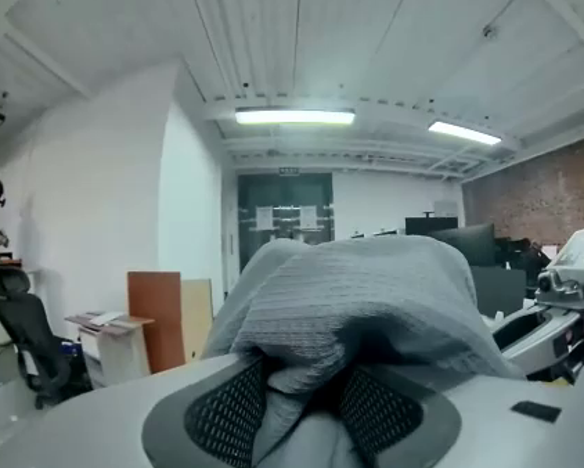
(1) What's the straight distance from the surface at (147, 223) over to the surface at (269, 93)?
[A] 3.1 metres
[B] 1.2 metres
[C] 4.9 metres
[D] 2.0 metres
Solution: [D] 2.0 metres
(2) Measure how much further back the surface at (269, 93) is relative to the surface at (128, 338).
[A] 1.8 metres
[B] 1.2 metres
[C] 0.8 metres
Solution: [B] 1.2 metres
(3) what is distance of the surface at (205, 313) to the camera
[A] 1.0 metres
[B] 1.8 metres
Solution: [B] 1.8 metres
(4) How far is the surface at (152, 353) from me, looking through this camera?
[A] 0.8 metres
[B] 1.3 metres
Solution: [B] 1.3 metres
(5) How much distance lies between the surface at (234, 212) and the surface at (152, 353), point to point?
[A] 1.9 metres
[B] 5.1 metres
[C] 1.2 metres
[D] 3.1 metres
Solution: [D] 3.1 metres
(6) Estimate the distance from the camera to the surface at (147, 223).
[A] 1.4 metres
[B] 0.7 metres
[C] 0.3 metres
Solution: [A] 1.4 metres
(7) How far is the surface at (338, 53) from where the picture was taken?
[A] 3.6 metres
[B] 1.1 metres
[C] 2.4 metres
[D] 1.6 metres
Solution: [D] 1.6 metres
(8) Along the viewing direction, how far away is the surface at (234, 212)?
[A] 4.1 metres
[B] 7.9 metres
Solution: [A] 4.1 metres
